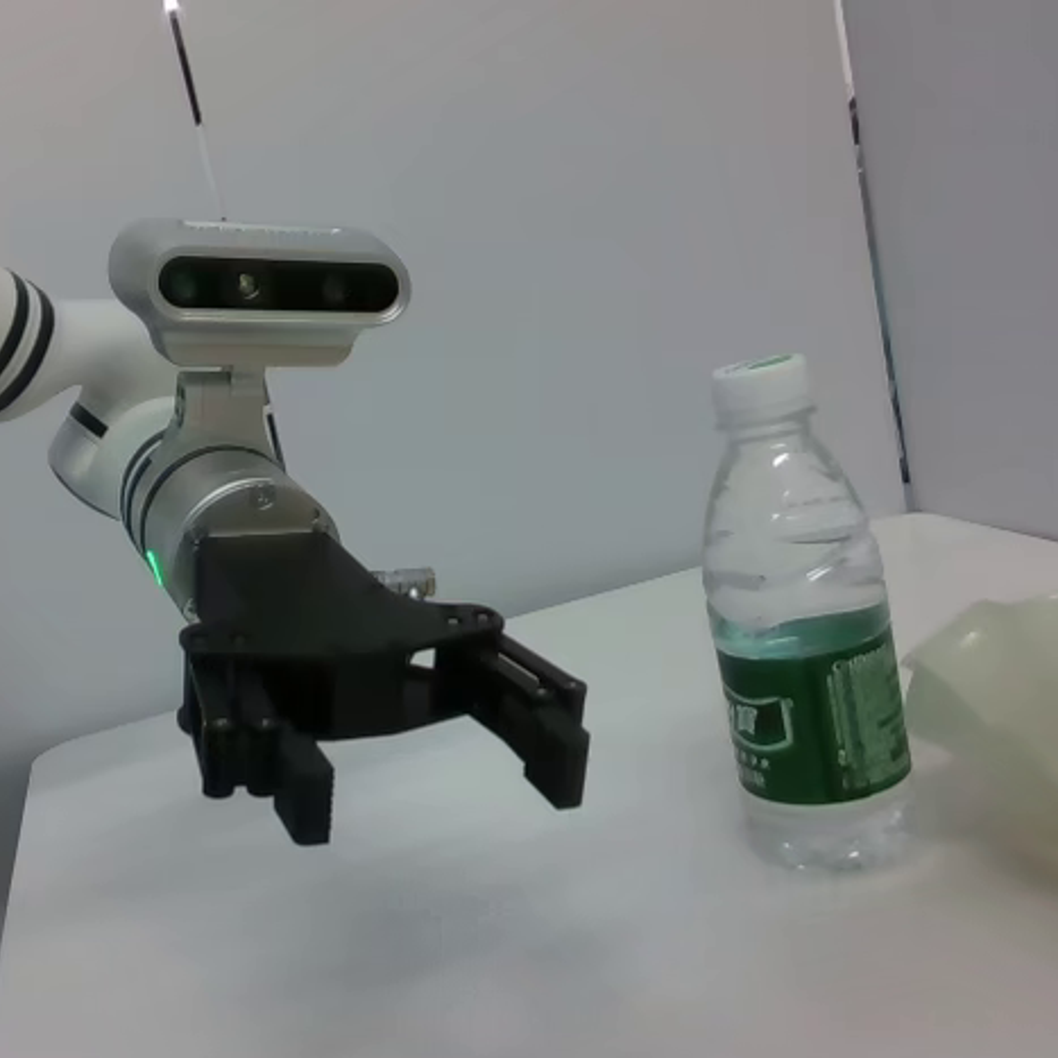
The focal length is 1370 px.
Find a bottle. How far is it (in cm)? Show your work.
Pixel: (791, 553)
Edges: (760, 361), (838, 867)
Span in the image = √((838 - 760)² + (867 - 361)²) = 512 px
Real span ≈ 17.8 cm
Distance = focal length × real span / span in the image = 1370 × 17.8 / 512 = 47.6 cm
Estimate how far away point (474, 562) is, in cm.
90.5
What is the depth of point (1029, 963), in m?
0.408
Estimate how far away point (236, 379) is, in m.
0.458
